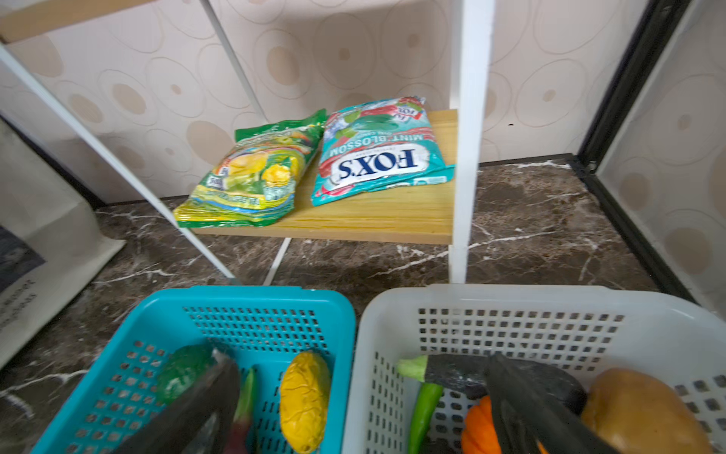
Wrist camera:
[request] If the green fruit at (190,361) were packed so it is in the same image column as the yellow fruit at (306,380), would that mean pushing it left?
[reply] no
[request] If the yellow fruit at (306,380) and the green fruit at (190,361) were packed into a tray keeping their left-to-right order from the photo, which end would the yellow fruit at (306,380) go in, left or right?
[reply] right
